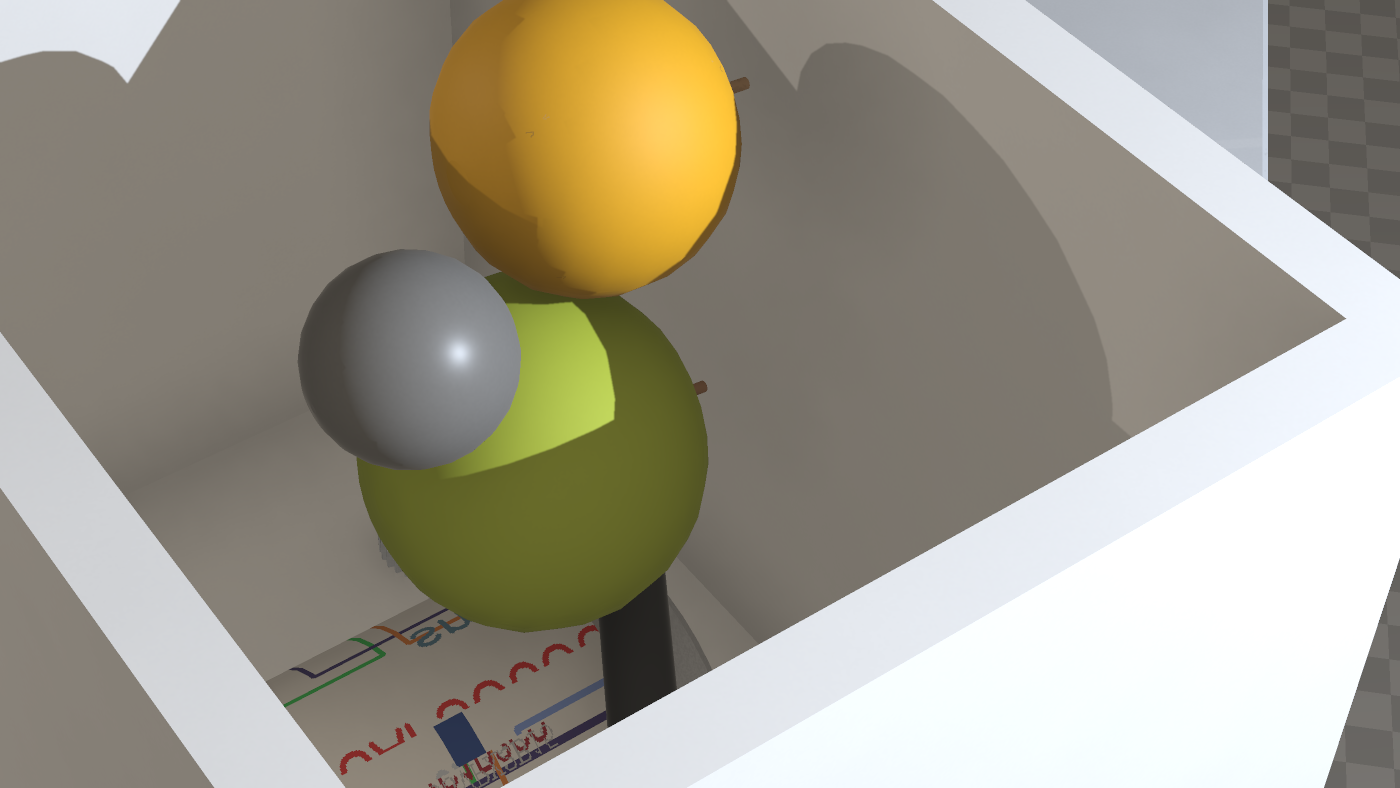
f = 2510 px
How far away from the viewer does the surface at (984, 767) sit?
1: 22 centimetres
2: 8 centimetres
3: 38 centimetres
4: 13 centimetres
3
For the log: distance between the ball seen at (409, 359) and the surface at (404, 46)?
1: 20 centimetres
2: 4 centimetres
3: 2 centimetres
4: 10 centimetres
1
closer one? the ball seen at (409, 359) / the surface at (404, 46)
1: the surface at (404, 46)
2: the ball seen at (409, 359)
2
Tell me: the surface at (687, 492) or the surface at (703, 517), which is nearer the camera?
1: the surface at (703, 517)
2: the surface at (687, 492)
2
